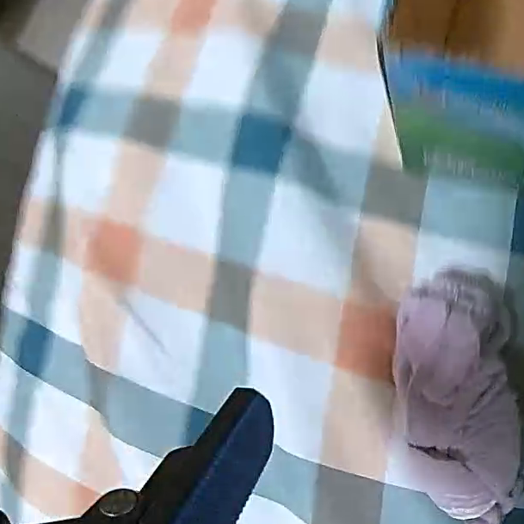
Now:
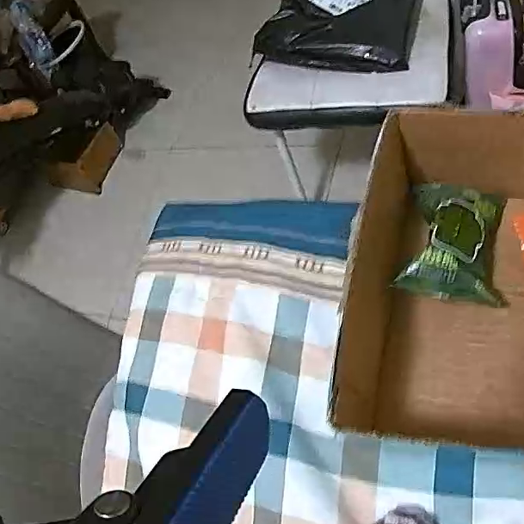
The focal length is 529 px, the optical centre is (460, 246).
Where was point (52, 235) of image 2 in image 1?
[38, 20]
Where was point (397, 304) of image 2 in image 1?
out of view
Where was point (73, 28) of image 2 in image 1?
out of view
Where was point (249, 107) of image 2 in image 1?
out of view
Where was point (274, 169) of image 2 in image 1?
out of view
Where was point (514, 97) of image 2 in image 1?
out of view
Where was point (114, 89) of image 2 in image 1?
out of view
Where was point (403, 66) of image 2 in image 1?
out of view
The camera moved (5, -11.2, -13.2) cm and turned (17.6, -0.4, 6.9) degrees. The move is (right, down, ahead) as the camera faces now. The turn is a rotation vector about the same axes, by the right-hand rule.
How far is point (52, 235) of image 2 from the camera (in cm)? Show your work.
In image 1: (38, 20)
Lens distortion: too large to triangulate
Depth by eye ≈ 140.4 cm
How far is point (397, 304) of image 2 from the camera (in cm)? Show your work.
In image 1: out of view, so can't triangulate
Depth by eye ≈ 44.3 cm
